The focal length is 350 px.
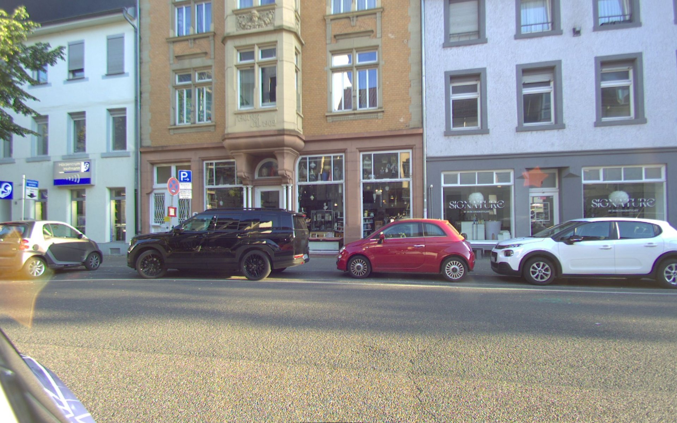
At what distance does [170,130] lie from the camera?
582 inches

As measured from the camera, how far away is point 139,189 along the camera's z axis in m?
15.0

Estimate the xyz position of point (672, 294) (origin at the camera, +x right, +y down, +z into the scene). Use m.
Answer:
(6.32, 1.52, 6.55)

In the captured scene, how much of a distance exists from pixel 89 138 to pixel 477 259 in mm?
16723

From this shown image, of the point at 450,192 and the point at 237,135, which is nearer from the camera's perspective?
the point at 237,135

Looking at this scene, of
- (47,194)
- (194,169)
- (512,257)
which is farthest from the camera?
(47,194)

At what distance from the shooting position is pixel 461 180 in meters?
12.3

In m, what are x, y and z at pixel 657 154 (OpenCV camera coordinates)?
(10.11, -1.70, 10.97)

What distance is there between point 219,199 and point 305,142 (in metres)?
5.16

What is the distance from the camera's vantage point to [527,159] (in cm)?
1179

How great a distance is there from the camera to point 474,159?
39.8 ft

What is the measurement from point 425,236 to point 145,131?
42.0 feet

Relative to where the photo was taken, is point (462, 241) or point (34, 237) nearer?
point (462, 241)

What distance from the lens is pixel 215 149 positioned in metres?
14.3

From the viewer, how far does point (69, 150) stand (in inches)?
637

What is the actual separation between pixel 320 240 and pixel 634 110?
1124 centimetres

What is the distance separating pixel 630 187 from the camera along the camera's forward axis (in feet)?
43.9

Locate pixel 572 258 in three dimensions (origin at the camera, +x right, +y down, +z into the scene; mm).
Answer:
(5160, 1008, 7592)

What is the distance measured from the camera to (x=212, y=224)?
10.3m

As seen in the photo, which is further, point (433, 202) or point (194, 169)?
point (194, 169)

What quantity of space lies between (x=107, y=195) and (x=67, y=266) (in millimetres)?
6232

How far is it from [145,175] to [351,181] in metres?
8.96

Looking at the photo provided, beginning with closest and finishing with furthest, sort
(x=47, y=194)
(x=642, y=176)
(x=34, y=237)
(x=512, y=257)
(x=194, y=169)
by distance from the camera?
(x=512, y=257) < (x=34, y=237) < (x=642, y=176) < (x=194, y=169) < (x=47, y=194)
